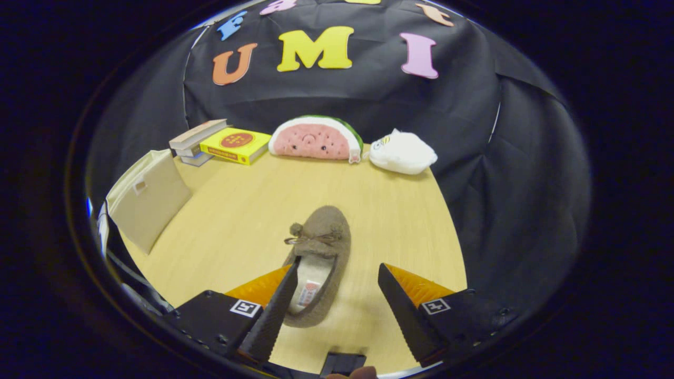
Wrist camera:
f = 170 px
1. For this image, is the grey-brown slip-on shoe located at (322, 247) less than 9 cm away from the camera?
no
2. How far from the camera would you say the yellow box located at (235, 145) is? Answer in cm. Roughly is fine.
Roughly 51 cm.
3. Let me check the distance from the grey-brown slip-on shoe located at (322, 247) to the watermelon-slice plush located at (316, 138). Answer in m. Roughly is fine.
0.38 m
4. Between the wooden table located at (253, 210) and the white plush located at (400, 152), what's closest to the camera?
The wooden table sits closer.
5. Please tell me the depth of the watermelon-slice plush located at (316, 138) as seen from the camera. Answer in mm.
Around 484 mm.
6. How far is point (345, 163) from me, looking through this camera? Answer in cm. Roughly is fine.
It's roughly 53 cm from the lens.
